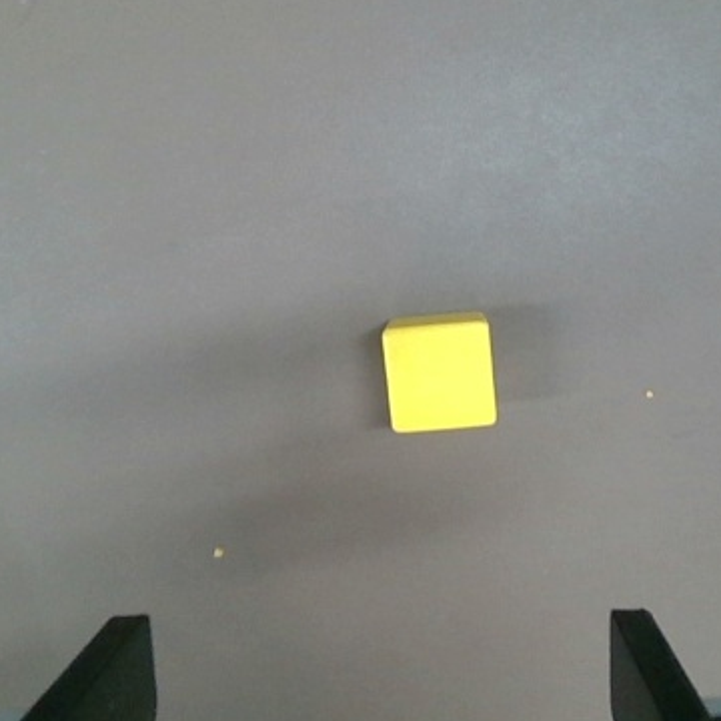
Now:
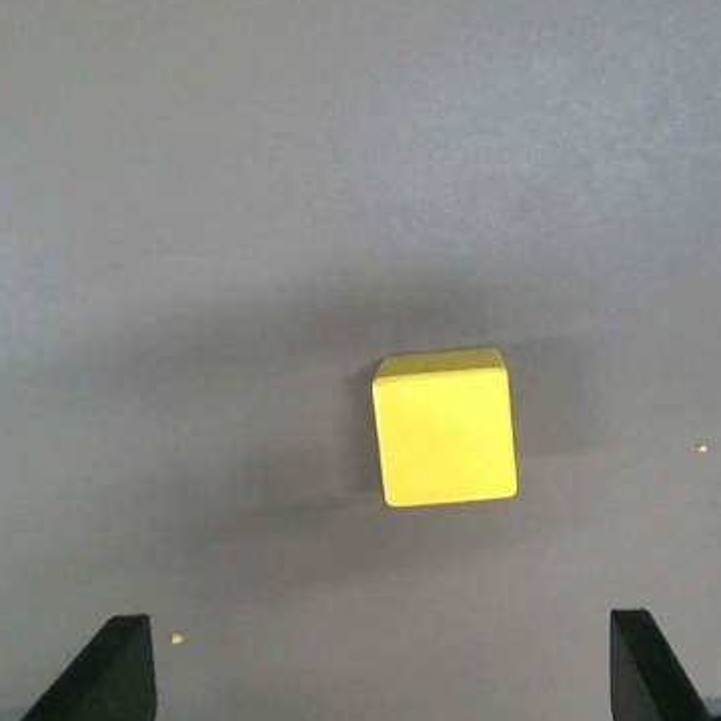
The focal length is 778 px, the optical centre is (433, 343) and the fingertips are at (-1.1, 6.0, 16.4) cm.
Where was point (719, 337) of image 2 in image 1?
[662, 304]
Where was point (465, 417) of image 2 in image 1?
[455, 360]
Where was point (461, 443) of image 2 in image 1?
[452, 381]
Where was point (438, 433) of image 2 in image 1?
[434, 373]
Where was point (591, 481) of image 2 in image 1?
[558, 420]
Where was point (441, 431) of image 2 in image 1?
[436, 372]
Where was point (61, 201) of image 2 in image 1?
[128, 191]
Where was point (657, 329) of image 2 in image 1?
[612, 297]
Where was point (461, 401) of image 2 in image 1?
[452, 348]
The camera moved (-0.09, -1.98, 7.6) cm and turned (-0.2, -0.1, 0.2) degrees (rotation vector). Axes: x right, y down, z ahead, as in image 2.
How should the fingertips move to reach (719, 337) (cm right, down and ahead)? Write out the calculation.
In image 1: (662, 304)
Lens distortion: small
Corrected for the turn = (662, 304) rotated by (0.2, 0.1, -0.2) degrees = (663, 300)
Parallax in x = 663 - 719 = -56 px
Pixels from centre = 663 - 433 = 230 px
Depth = (focal length * move right - pixels from centre * move ahead) / parallax = (778 * (-0.09) - 230 * 7.6) / (-56) = (-70.02 - 1748) / (-56) = -1818.02 / (-56) = 32.5 cm
Right of the camera = (x - centre x) * depth / focal length = (719 - 433) * 32.5 / 778 = 11.9 cm
Down from the camera = (y - centre y) * depth / focal length = (337 - 343) * 32.5 / 778 = -0.3 cm
Offset = (right, down, depth) - fingertips = (11.9, -0.3, 32.5) - (-1.1, 6.0, 16.4) = (13.0, -6.3, 16.1) cm
Is that point where the fingertips would close? no
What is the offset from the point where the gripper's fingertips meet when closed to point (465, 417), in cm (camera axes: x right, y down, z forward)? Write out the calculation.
In image 1: (455, 360)
Lens distortion: small
Corrected for the turn = (455, 360) rotated by (0.2, 0.1, -0.2) degrees = (456, 357)
Parallax in y = 357 - 417 = -60 px
Pixels from centre = 357 - 343 = 14 px
Depth = (focal length * move down - pixels from centre * move ahead) / parallax = (778 * (-1.98) - 14 * 7.6) / (-60) = (-1540.44 - 106.4) / (-60) = -1646.84 / (-60) = 27.4 cm
Right of the camera = (x - centre x) * depth / focal length = (465 - 433) * 27.4 / 778 = 1.1 cm
Down from the camera = (y - centre y) * depth / focal length = (417 - 343) * 27.4 / 778 = 2.6 cm
Offset = (right, down, depth) - fingertips = (1.1, 2.6, 27.4) - (-1.1, 6.0, 16.4) = (2.2, -3.4, 11.0) cm
Is that point where the fingertips would close? no
